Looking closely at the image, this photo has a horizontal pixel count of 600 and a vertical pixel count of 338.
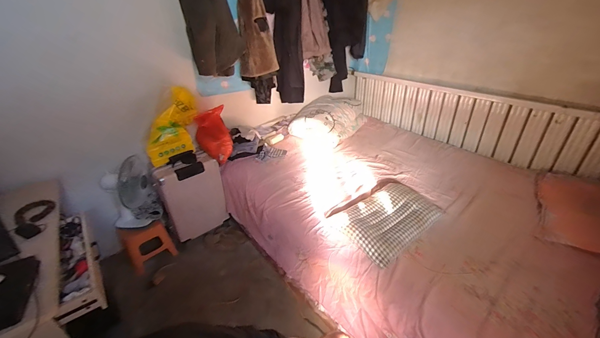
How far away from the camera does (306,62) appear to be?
6.827ft

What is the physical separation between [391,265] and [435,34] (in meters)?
1.69

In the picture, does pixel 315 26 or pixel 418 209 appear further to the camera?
pixel 315 26

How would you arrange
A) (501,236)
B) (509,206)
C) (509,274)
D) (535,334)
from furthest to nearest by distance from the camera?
(509,206), (501,236), (509,274), (535,334)

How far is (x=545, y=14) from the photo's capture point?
1572 millimetres

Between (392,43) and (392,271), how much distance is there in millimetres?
1782

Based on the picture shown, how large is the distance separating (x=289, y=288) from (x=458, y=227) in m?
1.00

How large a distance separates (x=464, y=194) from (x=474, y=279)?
58.4 cm

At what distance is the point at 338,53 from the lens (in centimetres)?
215.2

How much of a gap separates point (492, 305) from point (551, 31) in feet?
5.55

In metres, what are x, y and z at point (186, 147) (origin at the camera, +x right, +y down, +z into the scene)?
(-0.719, -0.134, 1.661)

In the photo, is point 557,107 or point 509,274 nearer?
point 509,274

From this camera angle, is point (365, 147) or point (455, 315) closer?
point (455, 315)

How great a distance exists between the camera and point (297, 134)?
6.830 ft

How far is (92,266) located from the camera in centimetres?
102.2

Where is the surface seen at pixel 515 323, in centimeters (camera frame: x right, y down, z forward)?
(74.7, 53.3, 90.6)

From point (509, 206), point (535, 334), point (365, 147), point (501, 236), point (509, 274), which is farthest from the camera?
point (365, 147)

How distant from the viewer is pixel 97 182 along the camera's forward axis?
4.689ft

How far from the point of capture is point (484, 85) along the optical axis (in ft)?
6.15

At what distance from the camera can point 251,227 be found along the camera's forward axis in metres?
1.80

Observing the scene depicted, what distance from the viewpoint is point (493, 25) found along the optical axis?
1.70 meters

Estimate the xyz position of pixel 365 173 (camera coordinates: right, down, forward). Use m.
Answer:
(0.430, 0.026, 1.722)

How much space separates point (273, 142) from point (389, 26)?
1299mm
